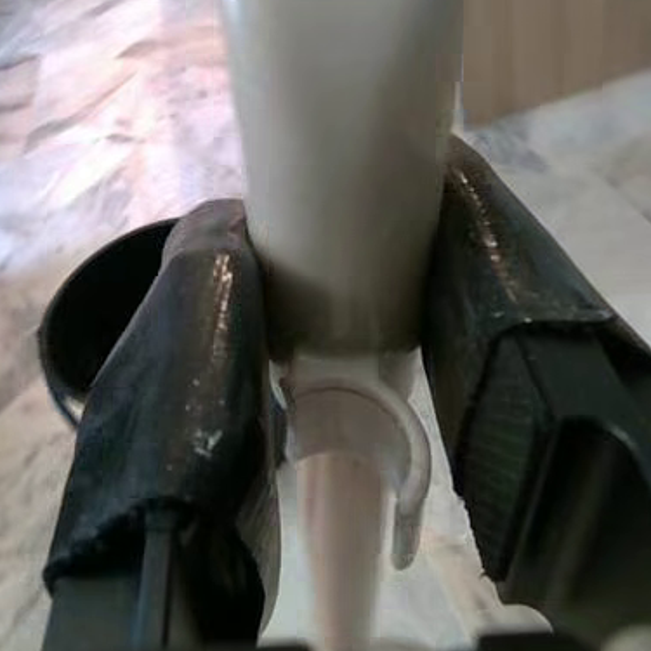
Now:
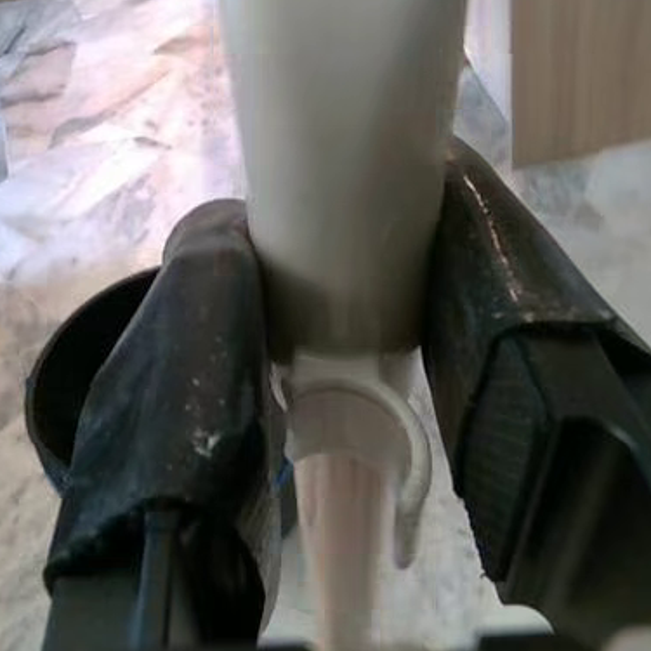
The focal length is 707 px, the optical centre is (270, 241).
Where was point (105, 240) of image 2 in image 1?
[88, 229]
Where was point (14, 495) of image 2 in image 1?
[26, 460]
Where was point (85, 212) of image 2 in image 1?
[67, 206]
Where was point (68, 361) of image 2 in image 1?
[72, 315]
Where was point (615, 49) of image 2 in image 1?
[543, 9]
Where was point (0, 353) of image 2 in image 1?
out of view
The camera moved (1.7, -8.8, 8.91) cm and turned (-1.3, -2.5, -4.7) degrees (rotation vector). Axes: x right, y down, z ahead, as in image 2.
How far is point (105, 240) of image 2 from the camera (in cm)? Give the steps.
Match in image 1: (88, 229)
Lens distortion: small
Without the rotation = (88, 229) rotated by (1.3, 2.5, 4.7) degrees = (123, 200)
Disparity in y = 200 - 240 = -40 px
Pixels from centre = 200 - 241 = -41 px
Depth = (focal length * move down - pixels from centre * move ahead) / disparity = (707 * (-8.8) - (-41) * 8.91) / (-40) = (-6221.6 - (-365.31)) / (-40) = -5856.29 / (-40) = 146.4 cm
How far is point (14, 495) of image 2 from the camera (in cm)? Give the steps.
Match in image 1: (26, 460)
Lens distortion: small
Without the rotation = (26, 460) rotated by (1.3, 2.5, 4.7) degrees = (45, 421)
Disparity in y = 421 - 495 = -74 px
Pixels from centre = 421 - 241 = 180 px
Depth = (focal length * move down - pixels from centre * move ahead) / disparity = (707 * (-8.8) - 180 * 8.91) / (-74) = (-6221.6 - 1603.8) / (-74) = -7825.4 / (-74) = 105.7 cm
